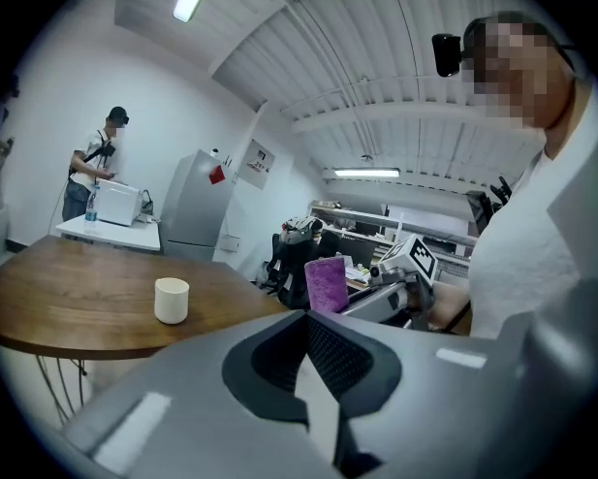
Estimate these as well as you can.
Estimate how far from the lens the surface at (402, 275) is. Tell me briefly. Approximately 0.18 m.
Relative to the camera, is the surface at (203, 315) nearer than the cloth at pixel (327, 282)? No.
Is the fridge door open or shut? shut
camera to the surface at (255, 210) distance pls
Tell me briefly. Roughly 2.21 m from the viewpoint.
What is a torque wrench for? A torque wrench tightens bolts to a set torque.
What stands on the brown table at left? a pale cup
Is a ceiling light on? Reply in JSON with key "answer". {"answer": "yes"}
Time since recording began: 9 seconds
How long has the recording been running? The recording has been running for 9 seconds.
